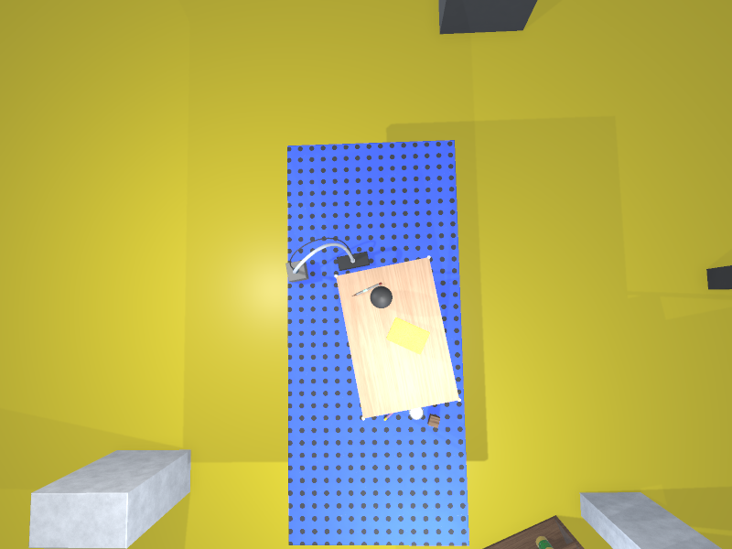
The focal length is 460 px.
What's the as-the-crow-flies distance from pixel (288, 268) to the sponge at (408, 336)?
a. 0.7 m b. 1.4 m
a.

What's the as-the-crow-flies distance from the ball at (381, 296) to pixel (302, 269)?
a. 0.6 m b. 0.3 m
a.

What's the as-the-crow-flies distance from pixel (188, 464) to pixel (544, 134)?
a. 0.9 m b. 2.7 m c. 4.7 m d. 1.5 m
b.

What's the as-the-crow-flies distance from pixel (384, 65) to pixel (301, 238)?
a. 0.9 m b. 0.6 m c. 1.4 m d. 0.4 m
c.

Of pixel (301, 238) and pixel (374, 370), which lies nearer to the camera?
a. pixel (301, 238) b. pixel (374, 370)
b.

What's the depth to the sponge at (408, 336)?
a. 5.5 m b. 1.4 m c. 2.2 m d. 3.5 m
b.

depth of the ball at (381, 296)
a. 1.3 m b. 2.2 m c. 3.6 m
a.

